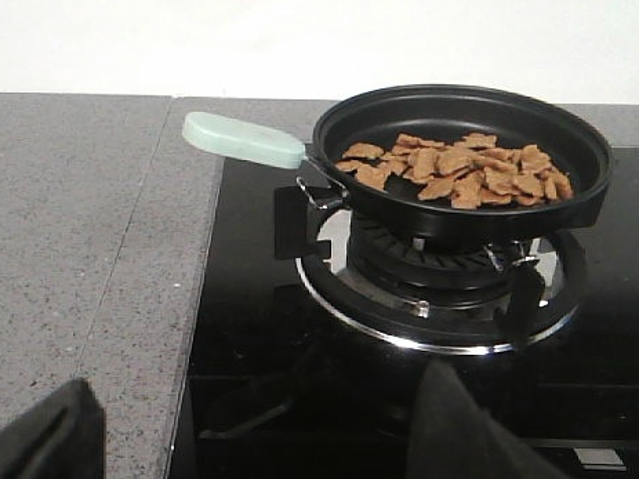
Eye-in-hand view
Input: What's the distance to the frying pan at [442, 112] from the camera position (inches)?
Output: 18.0 in
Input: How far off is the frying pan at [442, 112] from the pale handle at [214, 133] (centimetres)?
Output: 19.6 cm
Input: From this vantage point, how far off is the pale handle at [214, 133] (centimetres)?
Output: 32.7 cm
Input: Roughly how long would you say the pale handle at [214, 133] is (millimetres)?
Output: 62 mm
